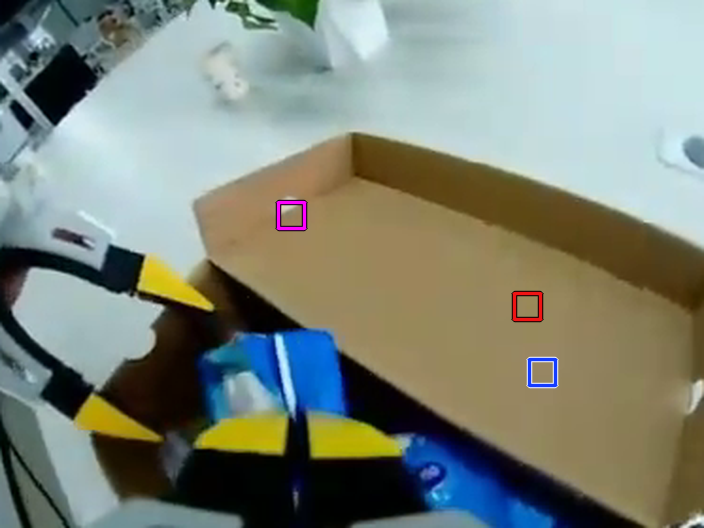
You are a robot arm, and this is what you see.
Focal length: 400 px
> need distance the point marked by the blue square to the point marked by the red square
About 49 mm, straight-line.
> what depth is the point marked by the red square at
207 mm from the camera.
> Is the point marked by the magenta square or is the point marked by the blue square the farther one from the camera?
The point marked by the magenta square is the more distant one.
